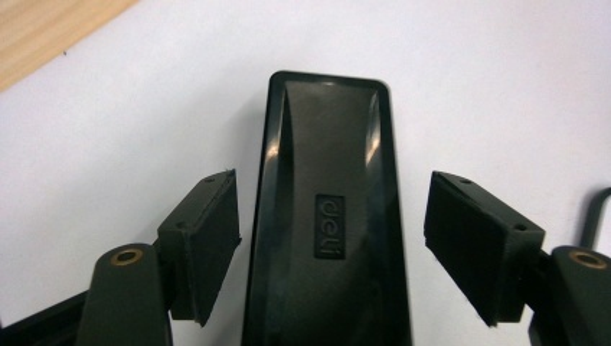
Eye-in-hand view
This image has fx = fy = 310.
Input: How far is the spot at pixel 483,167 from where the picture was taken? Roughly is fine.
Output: 16cm.
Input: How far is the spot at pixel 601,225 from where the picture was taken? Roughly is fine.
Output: 15cm.
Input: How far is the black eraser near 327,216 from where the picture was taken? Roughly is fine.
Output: 9cm.
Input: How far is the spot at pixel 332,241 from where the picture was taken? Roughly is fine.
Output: 9cm.
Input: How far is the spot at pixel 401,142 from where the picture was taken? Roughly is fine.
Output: 16cm.
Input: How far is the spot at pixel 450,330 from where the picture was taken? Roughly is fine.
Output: 12cm.
